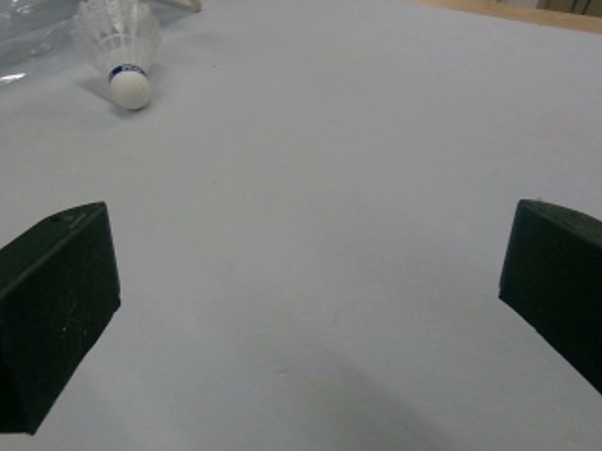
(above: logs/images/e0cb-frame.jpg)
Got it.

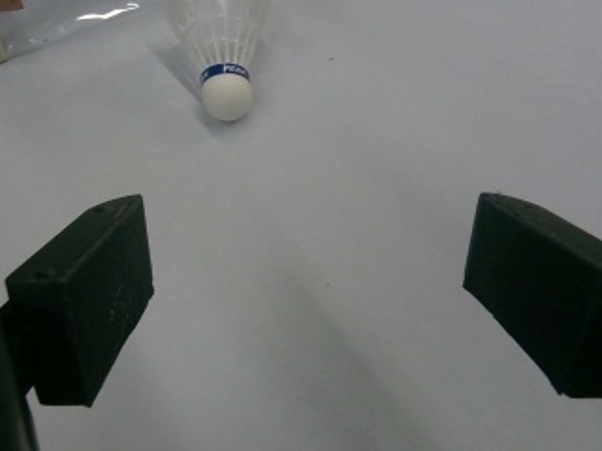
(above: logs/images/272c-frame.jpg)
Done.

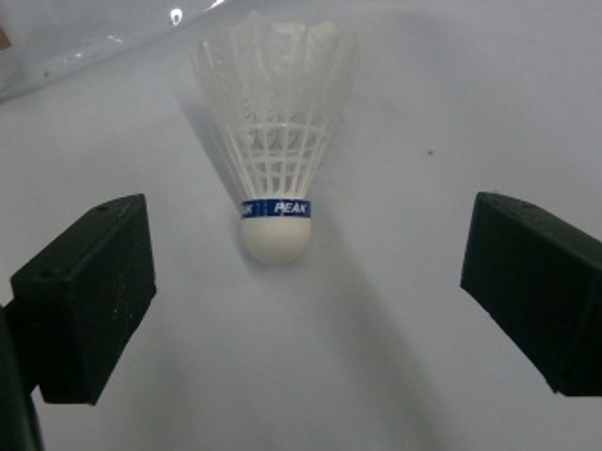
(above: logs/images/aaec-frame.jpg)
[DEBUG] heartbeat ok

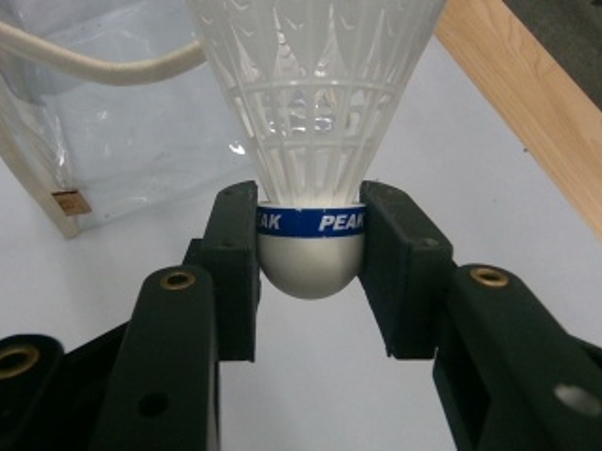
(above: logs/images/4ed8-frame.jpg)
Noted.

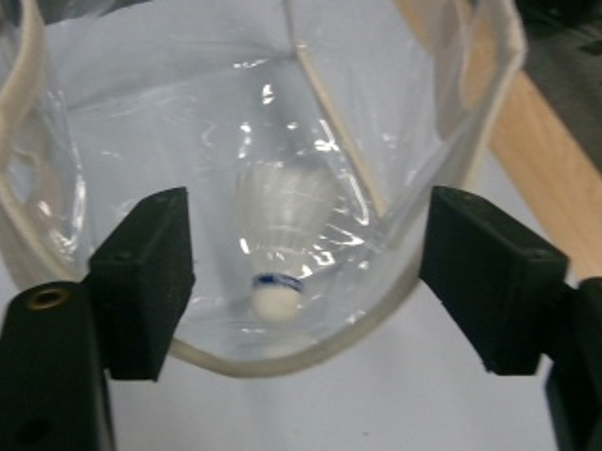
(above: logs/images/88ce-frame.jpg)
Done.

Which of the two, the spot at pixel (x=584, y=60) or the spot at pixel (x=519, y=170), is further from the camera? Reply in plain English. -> Of the spot at pixel (x=584, y=60) and the spot at pixel (x=519, y=170), the more remote from the camera is the spot at pixel (x=584, y=60).
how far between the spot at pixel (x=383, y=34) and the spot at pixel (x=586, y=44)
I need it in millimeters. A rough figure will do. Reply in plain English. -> A string stretched from the spot at pixel (x=383, y=34) to the spot at pixel (x=586, y=44) would measure 1351 millimeters.
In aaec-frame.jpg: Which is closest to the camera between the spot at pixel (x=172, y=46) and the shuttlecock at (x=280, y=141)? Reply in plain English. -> Between the shuttlecock at (x=280, y=141) and the spot at pixel (x=172, y=46), the nearer to the camera turns out to be the shuttlecock at (x=280, y=141).
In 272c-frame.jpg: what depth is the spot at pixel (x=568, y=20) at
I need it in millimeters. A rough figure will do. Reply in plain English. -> The spot at pixel (x=568, y=20) sits 279 millimeters from the camera.
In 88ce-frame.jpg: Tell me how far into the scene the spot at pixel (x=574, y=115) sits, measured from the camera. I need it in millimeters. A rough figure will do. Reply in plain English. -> The spot at pixel (x=574, y=115) appears at a camera distance of 1274 millimeters.
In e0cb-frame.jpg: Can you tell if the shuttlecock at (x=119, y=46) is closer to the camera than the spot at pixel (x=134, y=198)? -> Nope.
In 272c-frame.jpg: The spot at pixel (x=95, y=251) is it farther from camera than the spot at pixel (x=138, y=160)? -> Nope.
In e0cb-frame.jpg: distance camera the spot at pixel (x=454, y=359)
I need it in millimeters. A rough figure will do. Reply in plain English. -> Relative to the camera, the spot at pixel (x=454, y=359) sits at a depth of 148 millimeters.
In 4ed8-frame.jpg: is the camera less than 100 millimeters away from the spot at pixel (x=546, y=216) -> Nope.
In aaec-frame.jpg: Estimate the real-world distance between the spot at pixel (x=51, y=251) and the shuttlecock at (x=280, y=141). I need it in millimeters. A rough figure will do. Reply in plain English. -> Going straight from the spot at pixel (x=51, y=251) to the shuttlecock at (x=280, y=141) covers 86 millimeters.
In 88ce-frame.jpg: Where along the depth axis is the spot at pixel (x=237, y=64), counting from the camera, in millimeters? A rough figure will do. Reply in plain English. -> The distance from the camera to the spot at pixel (x=237, y=64) is 374 millimeters.
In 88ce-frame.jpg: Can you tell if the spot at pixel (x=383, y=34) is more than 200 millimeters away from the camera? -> Yep.
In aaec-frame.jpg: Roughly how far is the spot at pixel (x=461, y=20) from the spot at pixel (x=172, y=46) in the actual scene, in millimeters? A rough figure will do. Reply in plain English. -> The estimated distance from the spot at pixel (x=172, y=46) to the spot at pixel (x=461, y=20) is 140 millimeters.
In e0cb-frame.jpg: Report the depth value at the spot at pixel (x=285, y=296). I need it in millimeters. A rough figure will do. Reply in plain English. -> The spot at pixel (x=285, y=296) sits 169 millimeters from the camera.
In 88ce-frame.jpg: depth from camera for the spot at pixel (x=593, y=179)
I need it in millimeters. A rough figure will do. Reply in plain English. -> The distance between the lens and the spot at pixel (x=593, y=179) is 394 millimeters.
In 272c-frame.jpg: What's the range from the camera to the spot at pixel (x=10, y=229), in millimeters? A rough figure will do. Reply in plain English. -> Seen from the camera, the spot at pixel (x=10, y=229) lies at a depth of 179 millimeters.
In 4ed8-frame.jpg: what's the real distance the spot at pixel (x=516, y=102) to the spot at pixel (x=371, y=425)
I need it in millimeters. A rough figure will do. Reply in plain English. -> The 3D distance between the spot at pixel (x=516, y=102) and the spot at pixel (x=371, y=425) comes to 313 millimeters.
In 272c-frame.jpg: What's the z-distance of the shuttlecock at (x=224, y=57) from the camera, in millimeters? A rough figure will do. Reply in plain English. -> From the look of it, the shuttlecock at (x=224, y=57) is 205 millimeters from the camera.
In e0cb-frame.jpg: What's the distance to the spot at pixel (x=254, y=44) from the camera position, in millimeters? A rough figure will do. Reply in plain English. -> The spot at pixel (x=254, y=44) has a depth from the camera of 349 millimeters.
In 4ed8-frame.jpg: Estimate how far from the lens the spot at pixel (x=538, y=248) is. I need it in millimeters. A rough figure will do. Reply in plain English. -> Looking through the camera, the spot at pixel (x=538, y=248) is about 326 millimeters away.
